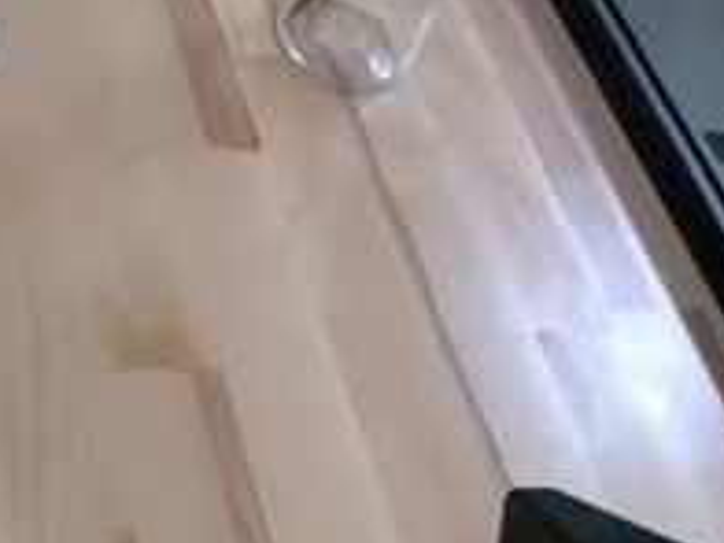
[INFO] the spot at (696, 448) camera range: 0.475 m
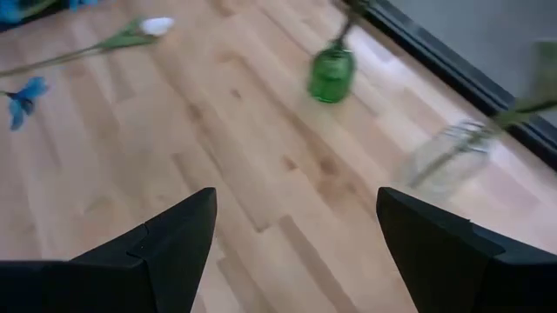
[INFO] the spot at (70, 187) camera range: 0.365 m
